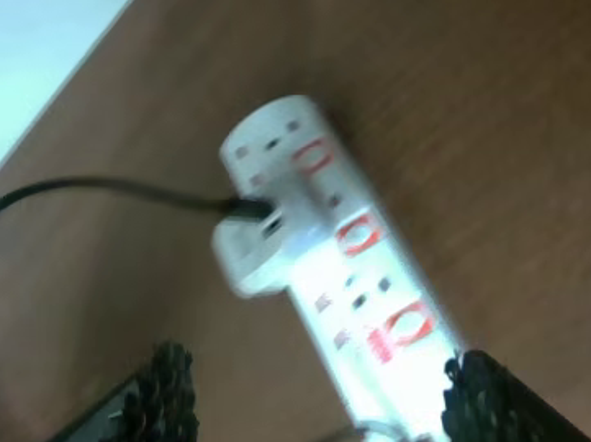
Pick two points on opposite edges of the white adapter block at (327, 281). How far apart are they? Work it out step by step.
True size ≈ 20.9 cm
Edges: (235, 126), (420, 438)
Size in pixels = sqrt((420 - 235)^2 + (438 - 126)^2) = 363 px
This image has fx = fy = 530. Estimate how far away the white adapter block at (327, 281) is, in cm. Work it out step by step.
Depth = focal length * true size / size in pixels = 530 * 20.9 / 363 = 30.5 cm
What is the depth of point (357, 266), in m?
0.285
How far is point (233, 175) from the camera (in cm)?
37.6
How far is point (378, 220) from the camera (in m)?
0.291
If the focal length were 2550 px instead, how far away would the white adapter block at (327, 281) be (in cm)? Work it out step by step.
Depth = focal length * true size / size in pixels = 2550 * 20.9 / 363 = 146.8 cm
